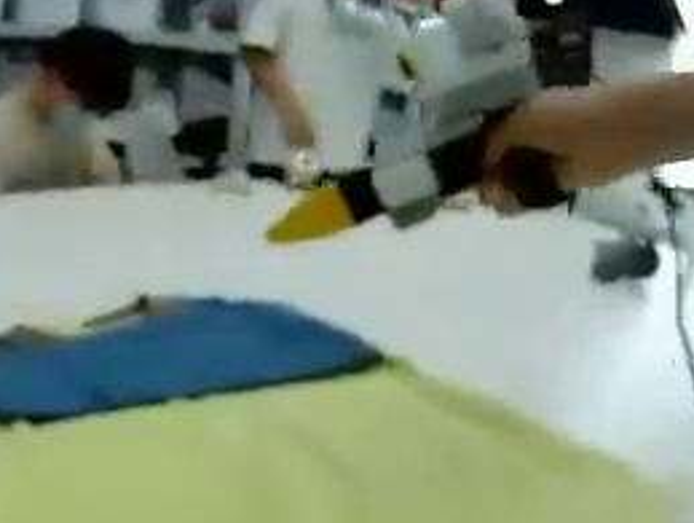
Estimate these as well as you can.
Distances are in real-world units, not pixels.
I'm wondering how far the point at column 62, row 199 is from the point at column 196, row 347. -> around 28.0 inches
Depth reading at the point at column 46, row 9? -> around 76.1 inches
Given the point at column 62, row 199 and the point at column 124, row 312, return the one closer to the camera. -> the point at column 124, row 312
